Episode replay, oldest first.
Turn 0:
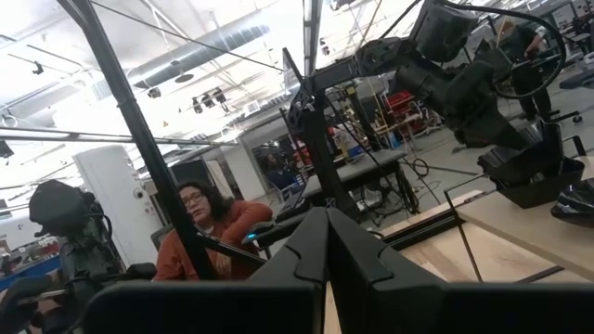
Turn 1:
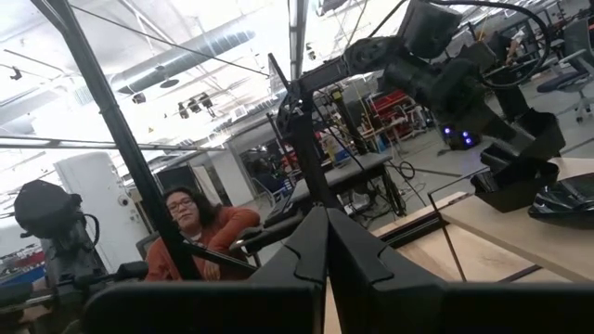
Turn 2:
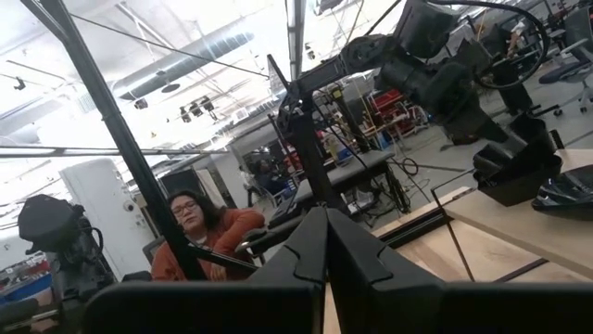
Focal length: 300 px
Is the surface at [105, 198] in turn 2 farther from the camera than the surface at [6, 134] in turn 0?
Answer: yes
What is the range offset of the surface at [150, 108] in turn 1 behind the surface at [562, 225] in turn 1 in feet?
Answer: 13.0
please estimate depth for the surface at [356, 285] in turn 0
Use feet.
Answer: 0.2
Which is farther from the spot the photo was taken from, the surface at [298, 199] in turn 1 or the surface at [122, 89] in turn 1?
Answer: surface at [122, 89] in turn 1
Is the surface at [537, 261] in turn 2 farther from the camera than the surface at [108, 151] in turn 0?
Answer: no
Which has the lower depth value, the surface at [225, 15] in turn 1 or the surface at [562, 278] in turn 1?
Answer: surface at [562, 278] in turn 1
